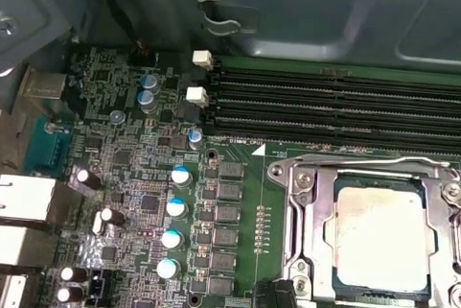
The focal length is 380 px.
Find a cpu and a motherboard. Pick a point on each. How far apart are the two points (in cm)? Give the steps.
Cpu: pixel (377, 239), depth ~ 16.8 cm
Motherboard: pixel (138, 202), depth ~ 17.9 cm
Offset across the image ~ 11.0 cm
Depth offset = 17.9 - 16.8 = 1.1 cm
Straight-line distance = sqrt(offset across the image**2 + depth offset**2) = sqrt(11.0**2 + 1.1**2) = 11.1 cm
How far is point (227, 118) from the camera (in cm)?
19.4
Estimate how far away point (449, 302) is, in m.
0.161
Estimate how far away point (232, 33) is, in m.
0.192
